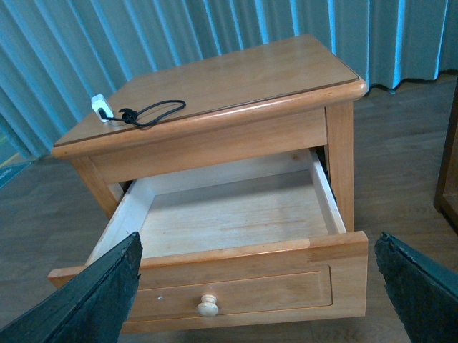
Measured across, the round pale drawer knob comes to 2 cm.
